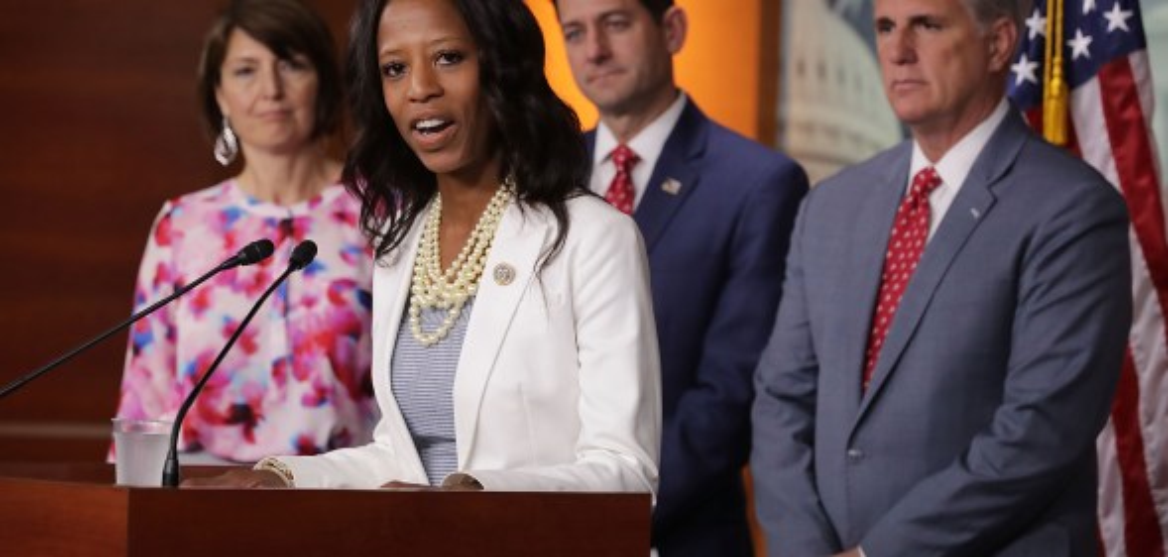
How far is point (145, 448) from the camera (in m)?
4.86
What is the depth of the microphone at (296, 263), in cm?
472.3
